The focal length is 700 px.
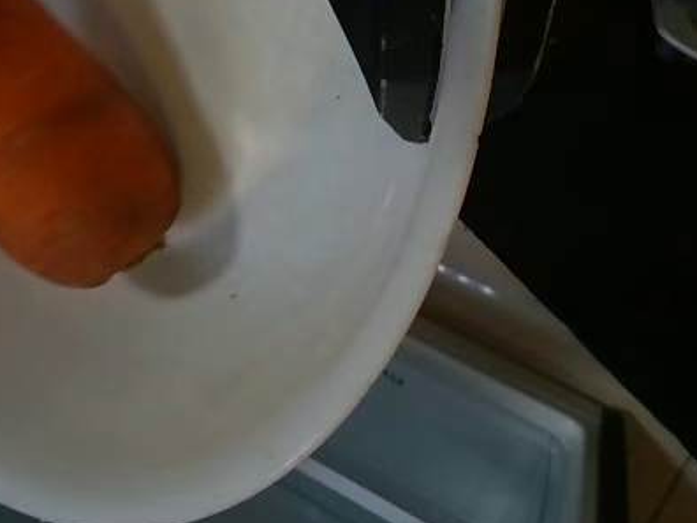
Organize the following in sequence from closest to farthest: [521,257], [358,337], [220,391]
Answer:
1. [358,337]
2. [220,391]
3. [521,257]

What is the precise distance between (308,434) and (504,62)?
5.2 cm

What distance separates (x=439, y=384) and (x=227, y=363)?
495 millimetres

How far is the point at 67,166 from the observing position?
13.2cm

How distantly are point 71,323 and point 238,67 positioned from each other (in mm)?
61

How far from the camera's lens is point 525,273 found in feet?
2.205

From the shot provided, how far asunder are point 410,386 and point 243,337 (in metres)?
0.474

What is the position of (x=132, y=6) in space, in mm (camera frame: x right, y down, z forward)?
(-45, -53, 143)

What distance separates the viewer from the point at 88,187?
5.23 inches

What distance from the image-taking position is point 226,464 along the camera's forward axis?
4.10 inches

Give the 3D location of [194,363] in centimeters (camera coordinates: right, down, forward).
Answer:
(-2.8, 1.9, 13.2)

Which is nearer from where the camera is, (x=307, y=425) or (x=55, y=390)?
(x=307, y=425)

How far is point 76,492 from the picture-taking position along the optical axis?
0.115m

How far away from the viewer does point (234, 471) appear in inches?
3.95

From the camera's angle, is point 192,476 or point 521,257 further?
point 521,257

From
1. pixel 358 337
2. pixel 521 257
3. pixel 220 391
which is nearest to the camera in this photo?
pixel 358 337

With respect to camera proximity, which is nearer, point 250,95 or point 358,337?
point 358,337

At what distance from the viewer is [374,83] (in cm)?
7.9

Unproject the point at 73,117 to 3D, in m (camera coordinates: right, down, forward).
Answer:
(-0.053, -0.028, 0.134)

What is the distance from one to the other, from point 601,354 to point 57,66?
62.2 centimetres

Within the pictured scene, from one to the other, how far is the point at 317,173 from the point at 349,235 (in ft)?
0.048

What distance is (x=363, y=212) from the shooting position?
11.5cm

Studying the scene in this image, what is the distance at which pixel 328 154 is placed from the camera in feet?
0.403
